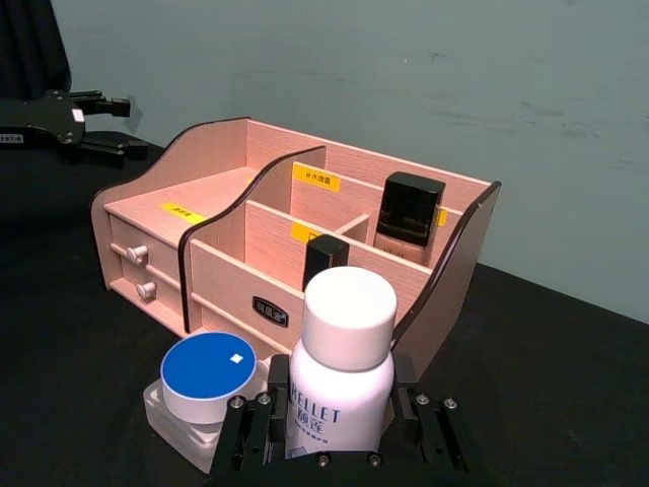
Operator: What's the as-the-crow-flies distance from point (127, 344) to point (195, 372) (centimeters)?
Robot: 11.9 cm.
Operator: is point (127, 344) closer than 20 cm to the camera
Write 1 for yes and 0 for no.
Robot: 0
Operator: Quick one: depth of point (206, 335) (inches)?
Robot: 9.8 in.
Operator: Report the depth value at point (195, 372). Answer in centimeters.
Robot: 22.2 cm.
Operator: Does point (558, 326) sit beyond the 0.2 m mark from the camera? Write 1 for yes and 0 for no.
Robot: 1
